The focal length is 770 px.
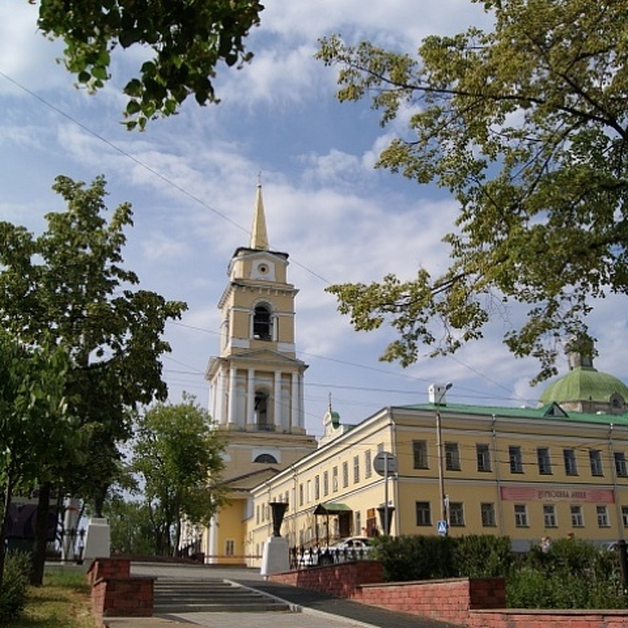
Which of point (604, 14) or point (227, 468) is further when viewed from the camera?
point (227, 468)

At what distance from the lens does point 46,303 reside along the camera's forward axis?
17.5m

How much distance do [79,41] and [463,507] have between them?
39.8 metres

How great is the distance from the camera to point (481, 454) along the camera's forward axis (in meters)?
43.0

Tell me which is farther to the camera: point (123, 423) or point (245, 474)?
point (245, 474)

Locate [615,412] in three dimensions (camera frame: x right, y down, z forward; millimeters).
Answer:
(29140, 9477, 74062)

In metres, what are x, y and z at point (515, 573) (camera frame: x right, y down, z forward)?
(3.58, 4.60, 13.62)

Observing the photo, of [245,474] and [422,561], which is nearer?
[422,561]

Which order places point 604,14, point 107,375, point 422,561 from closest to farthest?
point 604,14, point 422,561, point 107,375

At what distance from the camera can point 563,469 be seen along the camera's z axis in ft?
147

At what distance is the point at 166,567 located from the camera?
109ft

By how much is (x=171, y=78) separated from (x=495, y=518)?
133ft

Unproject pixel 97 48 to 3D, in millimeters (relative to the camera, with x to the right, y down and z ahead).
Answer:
(-1398, -1716, 4953)

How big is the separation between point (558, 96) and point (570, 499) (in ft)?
126

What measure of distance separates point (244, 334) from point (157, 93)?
2376 inches

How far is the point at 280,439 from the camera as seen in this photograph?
63.4 metres

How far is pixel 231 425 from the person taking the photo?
62.2 m

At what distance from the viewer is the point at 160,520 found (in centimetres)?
5550

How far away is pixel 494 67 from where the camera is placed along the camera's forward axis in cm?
1049

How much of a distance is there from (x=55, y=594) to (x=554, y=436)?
116 feet

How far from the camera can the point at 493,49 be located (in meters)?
10.5

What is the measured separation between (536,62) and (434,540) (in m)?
9.86

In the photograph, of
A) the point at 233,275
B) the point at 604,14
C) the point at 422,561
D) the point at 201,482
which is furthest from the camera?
the point at 233,275
